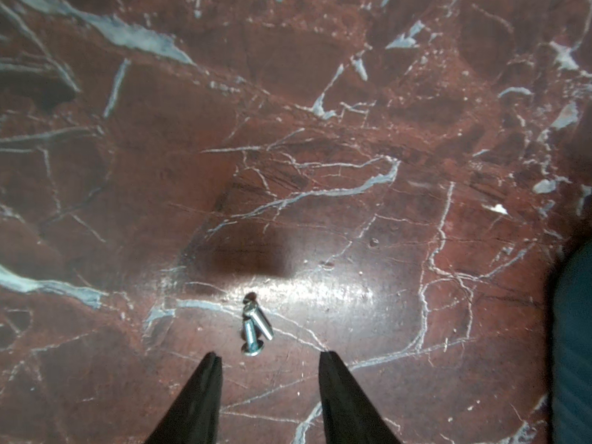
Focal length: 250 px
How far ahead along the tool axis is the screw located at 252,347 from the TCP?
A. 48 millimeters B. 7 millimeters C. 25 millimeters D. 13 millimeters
C.
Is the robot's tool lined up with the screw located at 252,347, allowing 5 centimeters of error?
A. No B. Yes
B.
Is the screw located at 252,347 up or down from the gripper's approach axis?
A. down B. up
A.
